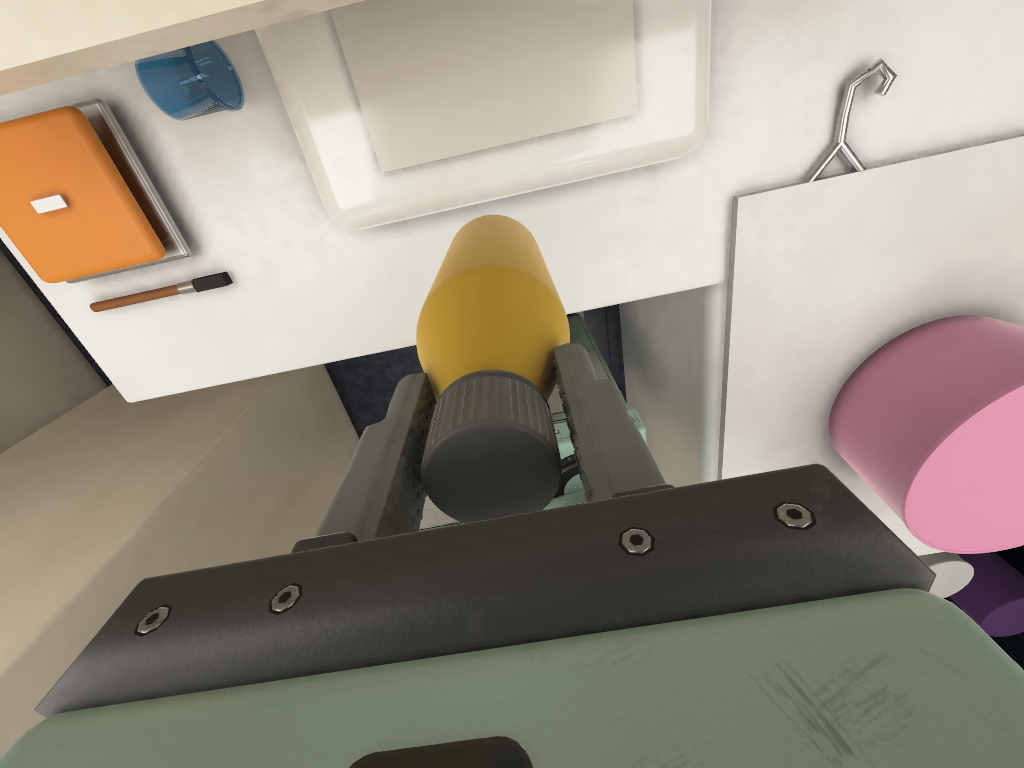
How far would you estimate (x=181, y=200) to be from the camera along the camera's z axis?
28.60 inches

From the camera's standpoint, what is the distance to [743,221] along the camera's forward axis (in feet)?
2.48

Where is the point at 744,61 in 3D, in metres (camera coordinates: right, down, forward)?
(0.362, -0.502, 0.658)

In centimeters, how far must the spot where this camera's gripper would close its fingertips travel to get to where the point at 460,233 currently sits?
13.8

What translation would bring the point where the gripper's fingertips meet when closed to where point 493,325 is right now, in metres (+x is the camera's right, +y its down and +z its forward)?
(0.000, -0.018, -0.016)

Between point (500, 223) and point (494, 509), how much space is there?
186 millimetres

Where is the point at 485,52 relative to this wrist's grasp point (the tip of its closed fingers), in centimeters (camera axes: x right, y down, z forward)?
(-2.9, -44.0, 40.9)

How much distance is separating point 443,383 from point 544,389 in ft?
0.10

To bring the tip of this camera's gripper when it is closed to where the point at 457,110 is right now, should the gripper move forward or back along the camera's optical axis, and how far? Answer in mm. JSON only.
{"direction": "forward", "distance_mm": 440}

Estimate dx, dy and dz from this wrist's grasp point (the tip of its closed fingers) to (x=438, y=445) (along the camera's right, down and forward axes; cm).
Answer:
(-1.1, 1.5, -5.5)

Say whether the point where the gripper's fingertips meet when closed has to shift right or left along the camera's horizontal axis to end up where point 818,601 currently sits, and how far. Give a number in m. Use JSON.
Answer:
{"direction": "right", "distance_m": 0.040}

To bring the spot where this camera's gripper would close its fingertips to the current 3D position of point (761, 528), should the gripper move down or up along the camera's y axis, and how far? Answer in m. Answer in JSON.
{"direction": "down", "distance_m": 0.019}

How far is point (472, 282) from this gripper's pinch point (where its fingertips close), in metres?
0.04

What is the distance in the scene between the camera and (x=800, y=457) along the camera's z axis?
1033 mm

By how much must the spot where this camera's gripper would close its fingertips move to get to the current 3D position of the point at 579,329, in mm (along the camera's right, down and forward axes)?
(236, -186, 1291)

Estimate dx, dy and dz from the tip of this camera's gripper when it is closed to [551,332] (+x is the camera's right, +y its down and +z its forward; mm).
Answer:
(20, -18, -2)

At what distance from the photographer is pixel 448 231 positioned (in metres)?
0.77

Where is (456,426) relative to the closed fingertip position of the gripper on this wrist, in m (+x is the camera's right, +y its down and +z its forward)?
(-0.007, 0.010, -0.056)

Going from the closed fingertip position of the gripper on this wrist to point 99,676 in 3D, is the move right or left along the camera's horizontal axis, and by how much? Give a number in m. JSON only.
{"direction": "left", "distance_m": 0.049}

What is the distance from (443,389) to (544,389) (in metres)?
0.03
